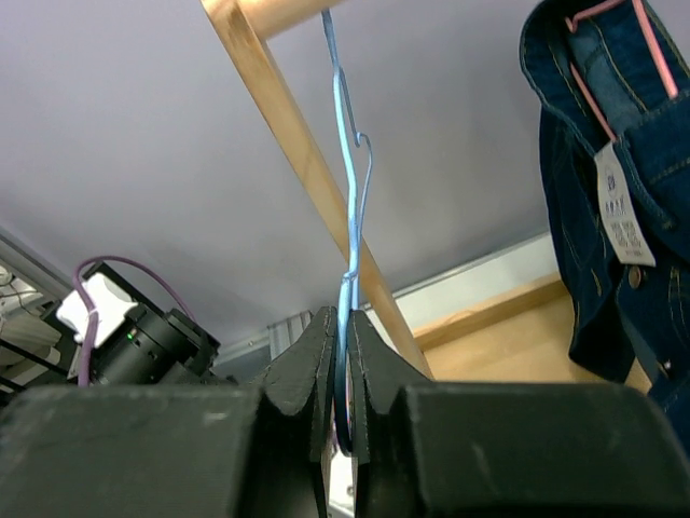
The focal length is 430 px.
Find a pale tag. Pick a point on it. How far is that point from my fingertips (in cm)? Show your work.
Where the fingertips would meet: pixel (334, 311), depth ≈ 14.9 cm
Pale tag: pixel (623, 208), depth ≈ 28.8 cm
Forward = object depth - fingertip depth = 28.8 - 14.9 = 13.9 cm
Right of the fingertips ≈ 19.5 cm
Down from the fingertips ≈ -5.2 cm
Total distance = √(forward² + right² + down²) = √(13.9² + 19.5² + (-5.2)²) = 24.5 cm
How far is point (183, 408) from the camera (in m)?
0.033
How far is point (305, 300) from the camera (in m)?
0.812
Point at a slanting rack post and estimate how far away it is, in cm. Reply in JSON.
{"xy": [294, 141], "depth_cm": 26.1}
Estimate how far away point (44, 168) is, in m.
0.542
